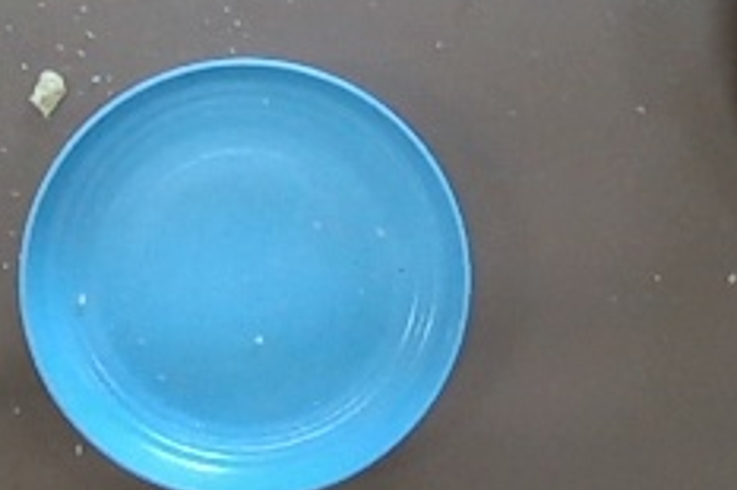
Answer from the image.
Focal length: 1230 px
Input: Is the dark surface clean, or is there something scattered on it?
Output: It has small pale specks that look like crumbs scattered over it.
Input: Edge to edge, how wide is the blue plate at (245, 279), in inches? Number only.
Output: 7.8
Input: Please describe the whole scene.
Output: A round blue plate sits on a dark grey-brown surface, seen from above, with its bottom edge cut off by the frame. Small pale bits are scattered around, and a larger pale, yellowish-green lump lies near the upper left.
Input: Please tell me the depth of the blue plate at (245, 279) as seen from the camera. (Unit: inches) Number only.
Output: 22.0
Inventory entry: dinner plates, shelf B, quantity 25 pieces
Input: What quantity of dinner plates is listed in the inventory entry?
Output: The entry lists 25 pieces.
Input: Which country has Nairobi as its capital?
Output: Kenya
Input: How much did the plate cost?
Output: The photo doesn't show what the plate cost, so I can't tell.
